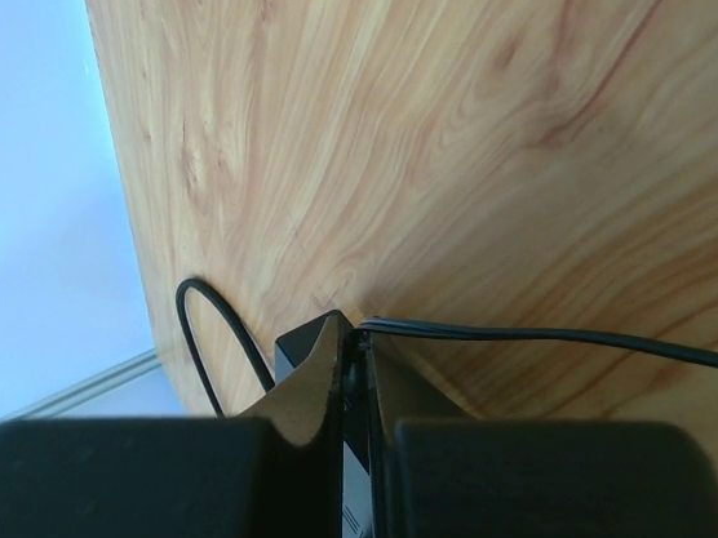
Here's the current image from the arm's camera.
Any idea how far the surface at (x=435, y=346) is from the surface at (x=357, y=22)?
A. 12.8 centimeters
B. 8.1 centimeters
B
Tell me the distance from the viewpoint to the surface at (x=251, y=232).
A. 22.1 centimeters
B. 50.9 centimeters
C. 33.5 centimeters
A
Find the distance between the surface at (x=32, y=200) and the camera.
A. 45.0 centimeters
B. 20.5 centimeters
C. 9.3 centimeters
A
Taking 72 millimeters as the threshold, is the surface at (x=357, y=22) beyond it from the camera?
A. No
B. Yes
B
